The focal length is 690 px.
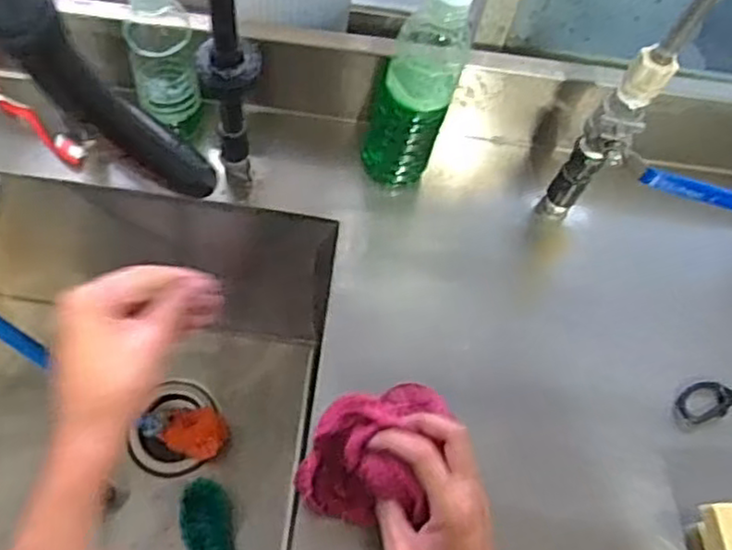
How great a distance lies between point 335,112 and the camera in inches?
26.84

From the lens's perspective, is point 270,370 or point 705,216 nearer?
point 705,216

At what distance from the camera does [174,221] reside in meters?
1.024

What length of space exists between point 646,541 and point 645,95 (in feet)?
1.091

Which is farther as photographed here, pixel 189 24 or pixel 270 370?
pixel 270 370

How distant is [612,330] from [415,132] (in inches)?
9.74

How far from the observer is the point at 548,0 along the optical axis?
0.649 metres

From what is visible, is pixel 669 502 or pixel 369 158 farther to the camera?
pixel 369 158

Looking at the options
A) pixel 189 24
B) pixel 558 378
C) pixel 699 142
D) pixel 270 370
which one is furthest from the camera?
pixel 270 370

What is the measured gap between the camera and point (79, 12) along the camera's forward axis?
580 millimetres

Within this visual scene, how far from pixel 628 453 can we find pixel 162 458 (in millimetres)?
549

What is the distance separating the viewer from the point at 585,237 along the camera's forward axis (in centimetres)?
65.8

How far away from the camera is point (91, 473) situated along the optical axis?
0.377 meters

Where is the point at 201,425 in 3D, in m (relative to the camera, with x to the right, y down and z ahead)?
(-0.203, 0.177, 0.848)

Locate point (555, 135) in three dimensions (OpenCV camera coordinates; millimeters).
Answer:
(184, -142, 688)

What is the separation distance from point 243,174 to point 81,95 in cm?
38.9

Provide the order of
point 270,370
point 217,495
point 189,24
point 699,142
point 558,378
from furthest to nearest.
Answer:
1. point 270,370
2. point 217,495
3. point 699,142
4. point 558,378
5. point 189,24

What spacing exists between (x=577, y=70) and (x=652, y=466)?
13.14 inches

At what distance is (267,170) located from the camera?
0.653m

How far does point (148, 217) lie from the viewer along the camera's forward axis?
1.020m

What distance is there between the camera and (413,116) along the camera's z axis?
0.581m

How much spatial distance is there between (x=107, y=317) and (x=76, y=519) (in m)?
0.110

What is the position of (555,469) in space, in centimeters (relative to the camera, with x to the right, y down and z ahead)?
(14.7, 15.0, 58.6)
